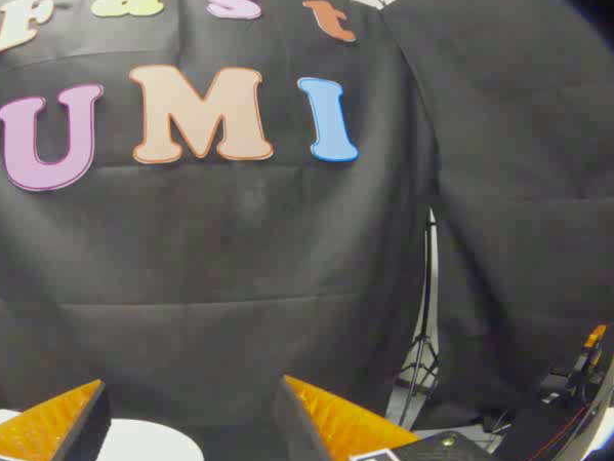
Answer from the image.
Input: I need to know if the thin stand at (425, 337) is closer than 200 cm to the camera.
Output: Yes.
Input: how far the thin stand at (425, 337) from the spot at pixel (127, 340)
[centimetres] Just the number.
Output: 99.0
Input: Let me know the depth of the spot at pixel (319, 74). [centimetres] Just the number.
Output: 101.1
Input: For the log: distance between the spot at pixel (81, 52) and the spot at pixel (274, 251) in centimetres? Just the number.
Output: 86.9
Input: Let me check the distance from the spot at pixel (261, 144) to the spot at pixel (179, 202). [centimetres] Just the number.
Output: 28.7
